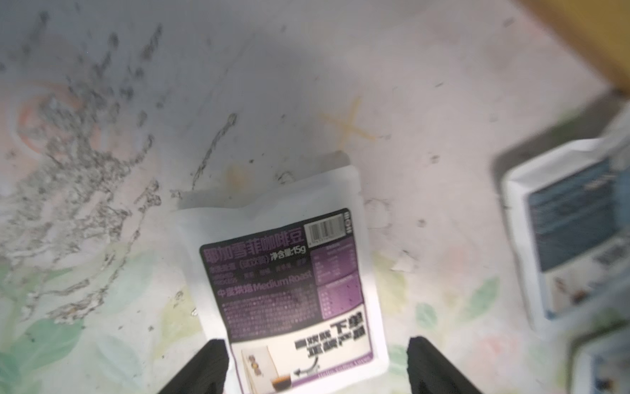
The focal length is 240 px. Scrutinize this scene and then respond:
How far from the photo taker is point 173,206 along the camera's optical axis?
124 mm

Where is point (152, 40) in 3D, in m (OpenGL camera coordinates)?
(-0.075, 0.067, -0.113)

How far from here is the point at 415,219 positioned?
0.479ft

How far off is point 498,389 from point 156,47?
11.77 inches

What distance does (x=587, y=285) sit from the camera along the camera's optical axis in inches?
6.54

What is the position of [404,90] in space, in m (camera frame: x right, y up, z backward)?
(0.049, 0.055, -0.134)

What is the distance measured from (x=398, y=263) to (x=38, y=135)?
0.636 feet

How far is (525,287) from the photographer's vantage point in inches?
6.29

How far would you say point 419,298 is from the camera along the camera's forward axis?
15.4cm

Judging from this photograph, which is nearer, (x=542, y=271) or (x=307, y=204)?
(x=307, y=204)

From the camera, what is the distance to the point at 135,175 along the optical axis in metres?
0.119

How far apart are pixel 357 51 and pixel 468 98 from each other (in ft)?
0.232

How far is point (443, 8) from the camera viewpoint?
131 mm

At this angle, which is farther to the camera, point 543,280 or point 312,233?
point 543,280

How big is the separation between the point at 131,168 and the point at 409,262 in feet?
0.528

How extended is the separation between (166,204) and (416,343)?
5.04 inches

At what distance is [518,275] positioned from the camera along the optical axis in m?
0.163

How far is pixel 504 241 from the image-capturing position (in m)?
0.158

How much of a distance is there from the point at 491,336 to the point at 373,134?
0.161 m

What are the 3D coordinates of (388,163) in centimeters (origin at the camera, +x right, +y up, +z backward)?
(4.2, 1.8, -13.8)

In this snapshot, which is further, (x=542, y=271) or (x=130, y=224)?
(x=542, y=271)
